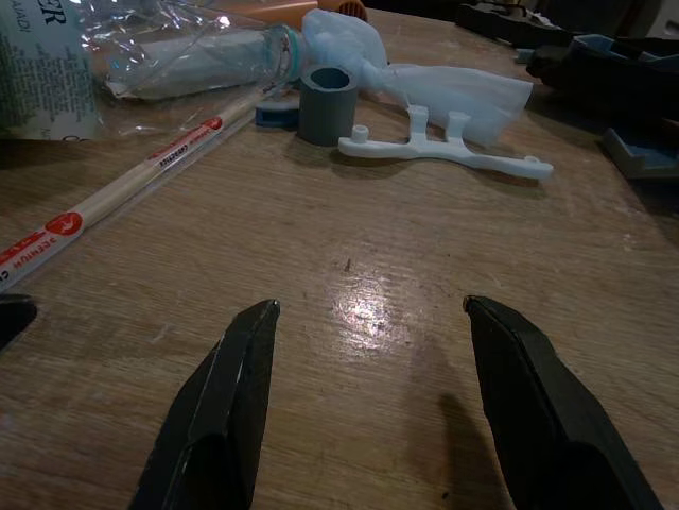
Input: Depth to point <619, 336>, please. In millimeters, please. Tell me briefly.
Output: Roughly 134 mm from the viewpoint.
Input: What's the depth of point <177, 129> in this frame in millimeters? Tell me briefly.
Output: Approximately 207 mm.
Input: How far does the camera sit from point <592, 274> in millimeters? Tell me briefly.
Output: 155 mm or so.
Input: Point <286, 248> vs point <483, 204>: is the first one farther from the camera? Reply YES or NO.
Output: NO.
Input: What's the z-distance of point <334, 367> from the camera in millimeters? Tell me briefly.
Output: Approximately 115 mm.
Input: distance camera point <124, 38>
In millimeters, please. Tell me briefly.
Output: 202 mm or so.
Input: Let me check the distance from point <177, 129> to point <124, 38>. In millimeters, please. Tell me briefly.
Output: ~48 mm
